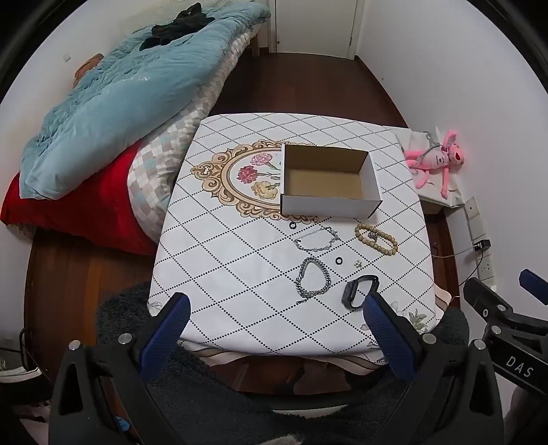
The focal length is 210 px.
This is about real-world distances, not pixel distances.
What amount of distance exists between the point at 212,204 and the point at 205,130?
243mm

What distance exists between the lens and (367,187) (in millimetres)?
387

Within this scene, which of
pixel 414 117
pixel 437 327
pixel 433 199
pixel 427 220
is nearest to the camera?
pixel 437 327

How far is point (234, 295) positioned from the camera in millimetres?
340

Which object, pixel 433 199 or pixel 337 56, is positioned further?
pixel 337 56

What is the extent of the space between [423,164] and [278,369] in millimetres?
1038

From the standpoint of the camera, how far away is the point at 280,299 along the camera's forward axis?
33.8 centimetres

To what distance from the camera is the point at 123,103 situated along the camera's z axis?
34.7 centimetres

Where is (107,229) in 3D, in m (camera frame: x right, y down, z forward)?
(-0.534, -0.010, 0.512)

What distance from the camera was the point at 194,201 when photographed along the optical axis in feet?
1.352

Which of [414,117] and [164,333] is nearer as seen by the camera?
[164,333]

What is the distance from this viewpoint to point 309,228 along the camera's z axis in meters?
0.387

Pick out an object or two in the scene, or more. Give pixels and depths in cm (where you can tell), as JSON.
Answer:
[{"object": "thick silver link bracelet", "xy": [312, 277]}, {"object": "black watch band", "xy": [360, 291]}, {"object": "wooden bead bracelet", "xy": [377, 239]}, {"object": "small earring", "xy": [358, 264], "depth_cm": 35.8}, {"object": "table", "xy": [240, 246], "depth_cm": 37.4}, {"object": "thin silver chain bracelet", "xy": [317, 238]}]

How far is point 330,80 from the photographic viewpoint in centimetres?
137.9

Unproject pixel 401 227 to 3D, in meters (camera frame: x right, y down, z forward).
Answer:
(0.265, -0.009, 0.385)

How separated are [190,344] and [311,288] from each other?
0.788 feet

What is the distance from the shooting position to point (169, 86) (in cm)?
42.2

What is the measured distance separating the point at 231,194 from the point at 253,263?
0.492 ft
